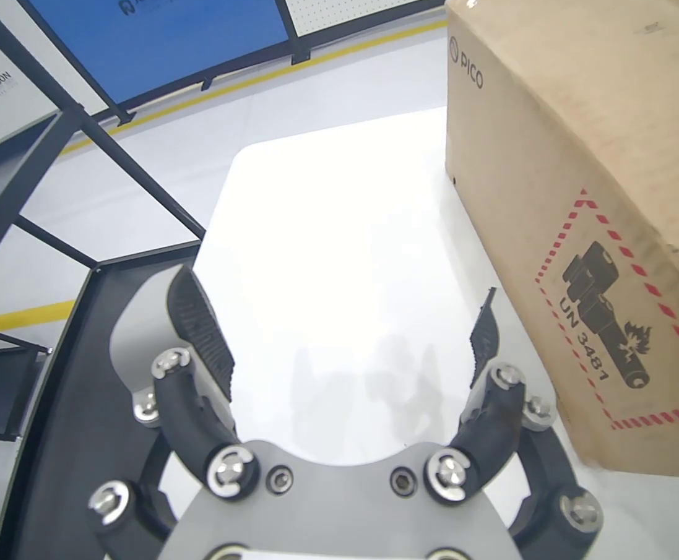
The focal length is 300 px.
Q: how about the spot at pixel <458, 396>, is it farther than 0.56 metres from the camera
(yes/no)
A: No.
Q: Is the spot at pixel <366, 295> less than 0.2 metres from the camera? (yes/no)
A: No.
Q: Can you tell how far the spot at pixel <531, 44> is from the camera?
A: 0.148 metres.
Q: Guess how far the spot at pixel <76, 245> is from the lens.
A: 1.550 metres.
